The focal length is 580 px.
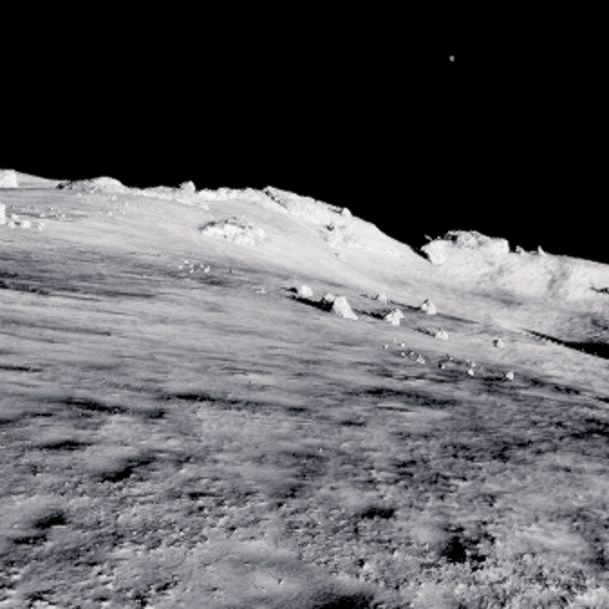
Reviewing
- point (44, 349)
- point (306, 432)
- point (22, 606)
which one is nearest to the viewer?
point (22, 606)

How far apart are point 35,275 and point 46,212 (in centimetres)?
3385

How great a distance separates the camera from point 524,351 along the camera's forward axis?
140 ft

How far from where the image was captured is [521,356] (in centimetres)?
4009

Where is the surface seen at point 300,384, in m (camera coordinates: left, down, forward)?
(0.10, 1.83, 14.72)

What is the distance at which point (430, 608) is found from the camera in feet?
20.1

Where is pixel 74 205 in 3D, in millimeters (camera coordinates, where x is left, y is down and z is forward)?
(25852, -11372, 63927)

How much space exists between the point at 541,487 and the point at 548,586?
3.72m

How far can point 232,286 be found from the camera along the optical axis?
39.8 m

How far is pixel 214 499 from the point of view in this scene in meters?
7.36

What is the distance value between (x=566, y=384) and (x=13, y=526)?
1128 inches

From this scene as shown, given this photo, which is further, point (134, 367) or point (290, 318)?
point (290, 318)

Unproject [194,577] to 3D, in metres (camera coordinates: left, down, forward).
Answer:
(1.00, 2.39, 5.72)

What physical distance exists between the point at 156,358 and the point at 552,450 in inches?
361

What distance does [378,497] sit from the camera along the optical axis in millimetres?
8546

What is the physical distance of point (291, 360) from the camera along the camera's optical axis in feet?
58.2

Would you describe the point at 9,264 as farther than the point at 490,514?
Yes

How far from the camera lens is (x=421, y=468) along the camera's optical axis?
1027 cm

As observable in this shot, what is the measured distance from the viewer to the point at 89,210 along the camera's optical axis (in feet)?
207

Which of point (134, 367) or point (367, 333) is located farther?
point (367, 333)

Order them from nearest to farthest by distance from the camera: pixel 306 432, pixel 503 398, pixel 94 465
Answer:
1. pixel 94 465
2. pixel 306 432
3. pixel 503 398

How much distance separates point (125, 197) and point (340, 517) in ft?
247

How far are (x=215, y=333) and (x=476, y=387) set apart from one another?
29.2 ft
